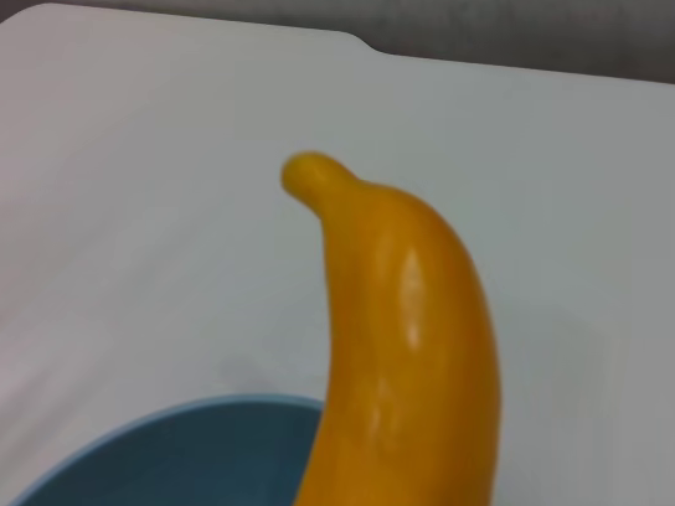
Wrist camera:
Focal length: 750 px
Report the depth value at the point at (215, 367). Answer in cm. Just the number.

35.7

Depth ordering question: the point at (111, 417) in front of the point at (111, 258) relative to the camera? (yes/no)

Yes.

Give me the depth of the point at (441, 22). Answer in cm. Just the number.

55.2

Could you figure out which of the point at (429, 134) and the point at (670, 164) is farther away?

point at (429, 134)

Estimate depth: the point at (53, 45). Answer in cm. Just the number.

71.2

If I drew a straight line from the point at (670, 164) to the point at (111, 417), how long would it be (cm)? Just the number.

31.1

How far are the point at (111, 258) and the point at (53, 45) from each other (cm)? Just the number.

36.5

